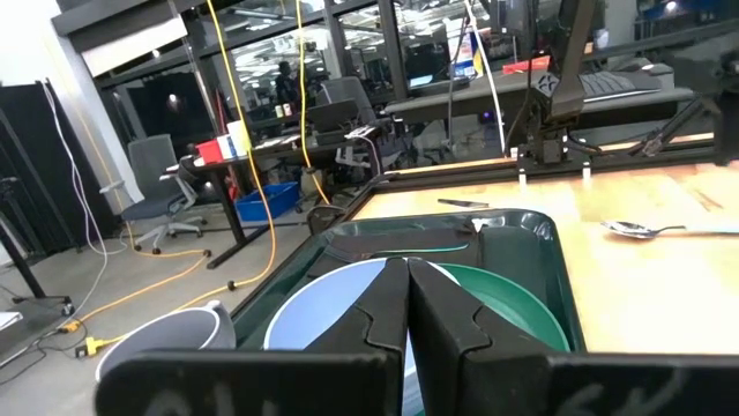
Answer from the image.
1. If you measured from the camera, how much farther would the spot at pixel (x=559, y=191) be than the spot at pixel (x=657, y=311) in meters?
0.32 meters
2. 6.9 meters: is the spot at pixel (x=363, y=50) farther than that from the camera? Reply YES or NO.
NO
3. How far away from the viewer does the spot at pixel (x=323, y=260) sit in meters?
0.56 meters
4. How much distance lies between the spot at pixel (x=323, y=260) and the spot at pixel (x=559, y=191), point to point in meters?
0.43 meters
5. Tell me how far into the scene the spot at pixel (x=320, y=113) sits, measured from the camera. Report lengths in meters.
2.67 meters
6. How far into the scene is the spot at pixel (x=94, y=225), counting from the camera in meters?
4.03 meters
7. is the camera less than 2.8 meters away from the spot at pixel (x=209, y=108)
Reply YES or NO.
NO
